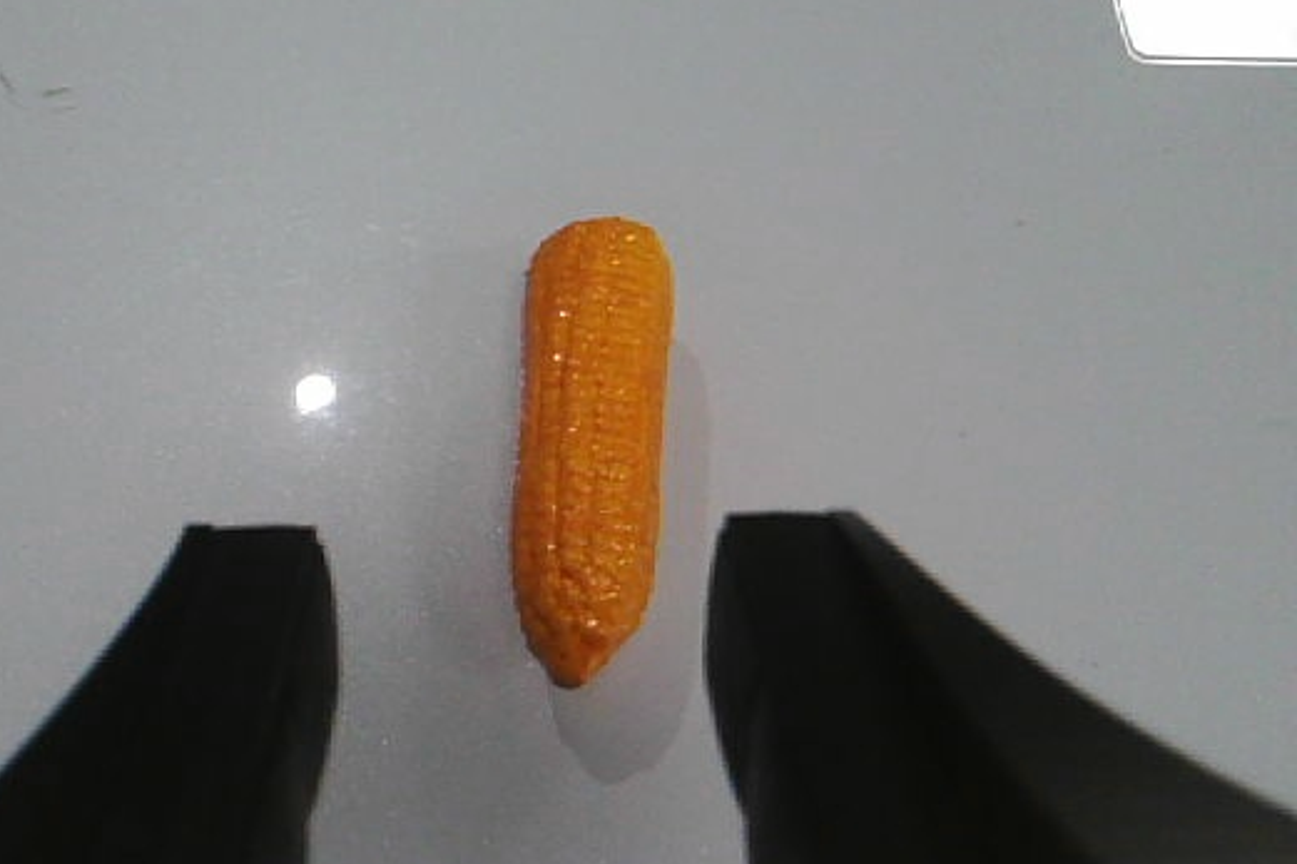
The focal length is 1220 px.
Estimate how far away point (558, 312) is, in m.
0.35
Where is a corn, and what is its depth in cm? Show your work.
Pixel: (596, 317)
Edge pixels: (575, 686), (604, 219)
Apparent size = √((604 - 575)² + (686 - 219)²) = 468 px
Real size ≈ 13.3 cm
Depth = focal length · real size / apparent size = 1220 · 13.3 / 468 = 34.7 cm
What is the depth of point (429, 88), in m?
0.46
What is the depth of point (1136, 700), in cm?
31.7
